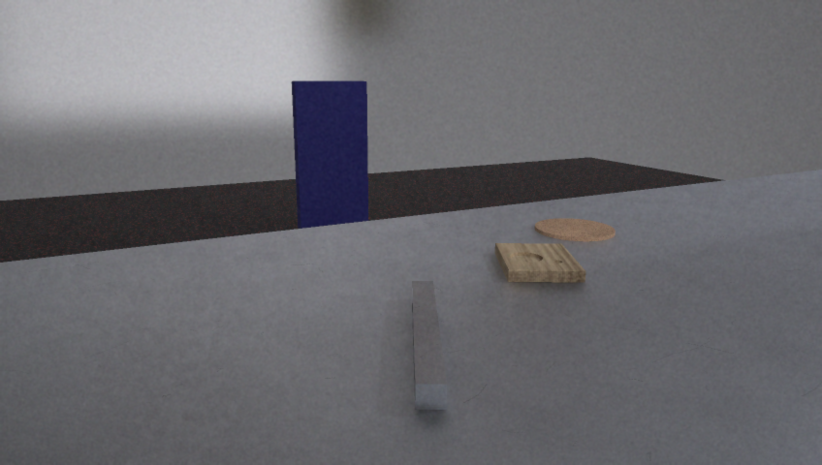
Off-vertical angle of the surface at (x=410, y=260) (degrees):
90
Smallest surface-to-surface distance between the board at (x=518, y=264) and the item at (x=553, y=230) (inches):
2.1
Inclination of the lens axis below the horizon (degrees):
15
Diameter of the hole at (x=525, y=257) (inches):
1.2
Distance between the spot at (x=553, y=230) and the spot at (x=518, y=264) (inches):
6.2
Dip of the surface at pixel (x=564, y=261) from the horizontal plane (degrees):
1
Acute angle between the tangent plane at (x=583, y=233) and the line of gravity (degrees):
89
